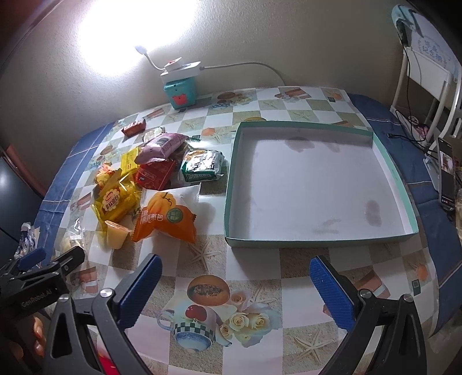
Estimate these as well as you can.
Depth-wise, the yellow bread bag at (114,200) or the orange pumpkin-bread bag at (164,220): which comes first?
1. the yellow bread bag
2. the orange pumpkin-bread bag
2
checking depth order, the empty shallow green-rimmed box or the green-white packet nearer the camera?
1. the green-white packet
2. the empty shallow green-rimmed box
2
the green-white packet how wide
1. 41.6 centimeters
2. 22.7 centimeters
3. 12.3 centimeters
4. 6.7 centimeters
4
